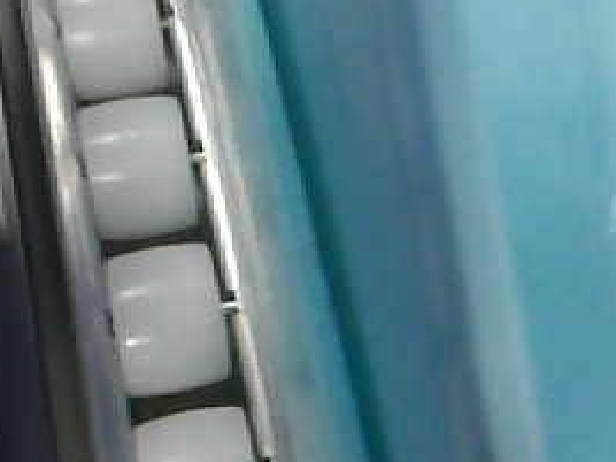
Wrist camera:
Prompt: Compare the depth of the spot at 352,290 and the spot at 113,391; which is closer to the camera?
(A) the spot at 352,290 (B) the spot at 113,391
Response: (A) the spot at 352,290

Prompt: What is the depth value of the spot at 385,175?
(A) 0.10 m (B) 0.03 m (C) 0.19 m (D) 0.05 m
Response: (A) 0.10 m

Prompt: For the log: distance between the spot at 290,260 and the spot at 113,391?
(A) 0.06 m (B) 0.12 m (C) 0.03 m (D) 0.26 m
Response: (B) 0.12 m

Prompt: Find the depth of the spot at 290,260.
(A) 0.07 m (B) 0.12 m (C) 0.20 m (D) 0.04 m
Response: (B) 0.12 m

Prompt: Estimate how far from the lens the spot at 495,394 is.
(A) 0.33 m (B) 0.09 m (C) 0.17 m (D) 0.05 m
Response: (B) 0.09 m

Prompt: camera to the spot at 120,453 distance pls
(A) 0.22 m (B) 0.11 m (C) 0.45 m (D) 0.90 m
Response: (A) 0.22 m

Prompt: How far back from the lens is the spot at 357,189?
(A) 0.07 m (B) 0.03 m (C) 0.05 m (D) 0.11 m
Response: (D) 0.11 m

